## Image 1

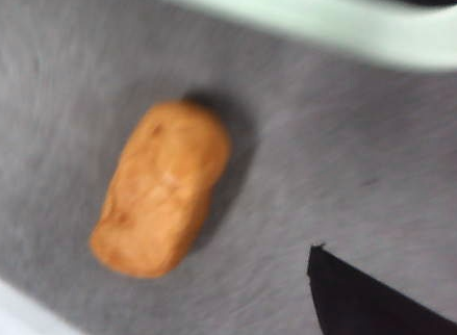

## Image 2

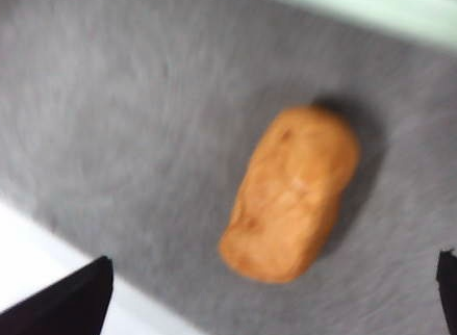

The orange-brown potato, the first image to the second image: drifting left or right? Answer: right
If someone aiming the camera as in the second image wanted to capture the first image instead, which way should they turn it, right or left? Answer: right
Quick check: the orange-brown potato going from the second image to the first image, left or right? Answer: left
